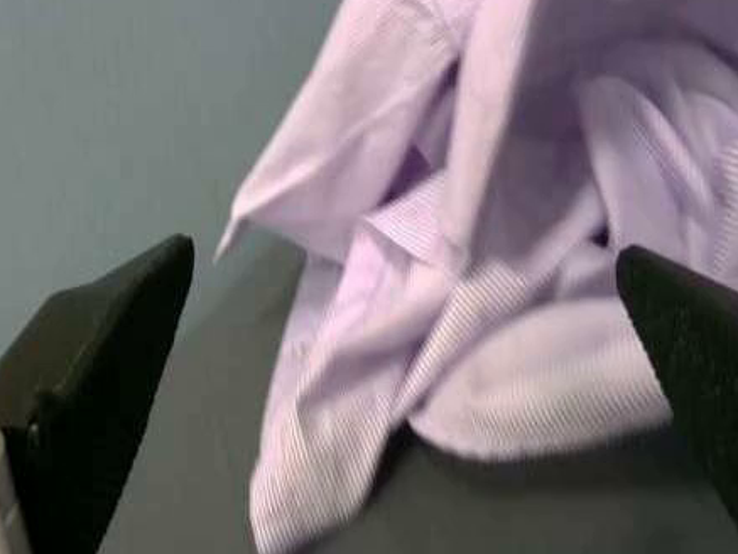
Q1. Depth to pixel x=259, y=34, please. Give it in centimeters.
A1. 50.1

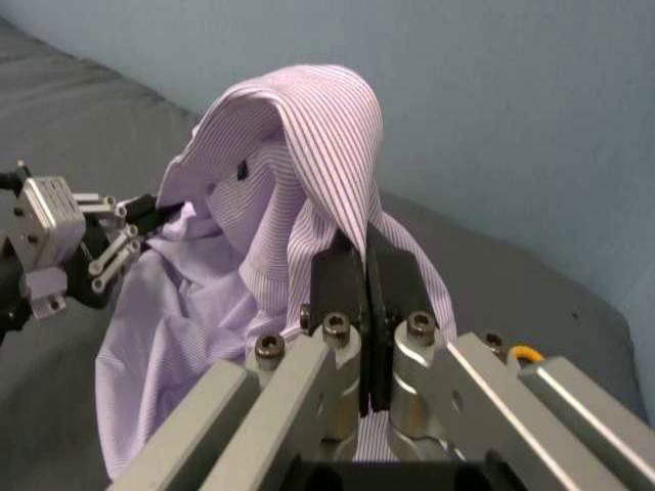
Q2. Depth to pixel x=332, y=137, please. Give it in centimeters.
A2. 13.2

